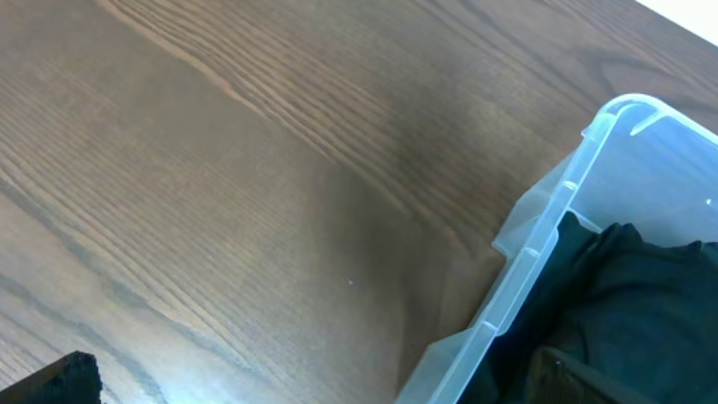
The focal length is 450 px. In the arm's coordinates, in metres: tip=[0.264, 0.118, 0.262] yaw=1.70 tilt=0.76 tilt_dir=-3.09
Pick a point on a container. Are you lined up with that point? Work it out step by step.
Container: at (649, 175)
Going straight down, the gripper lands at: (276, 360)
Gap right in the image ≈ 0.262 m
Gap up in the image ≈ 0.128 m
Image right, in the arm's axes = (cos(yaw), sin(yaw)) = (cos(1.70), sin(1.70)) = (-0.129, 0.992)
Image up, in the arm's axes = (-sin(yaw), cos(yaw)) = (-0.992, -0.129)
Move = gap right × image right + gap up × image up = 0.262 × (-0.129, 0.992) + 0.128 × (-0.992, -0.129) = (-0.161, 0.243) m
Target = tip + move = (0.264, 0.118) + (-0.161, 0.243) = (0.103, 0.361) m
Length of the move = √((-0.161)² + 0.243²) = 0.291 m
Lined up (within 0.02 m)? 0.291 ≥ 0.02, so no
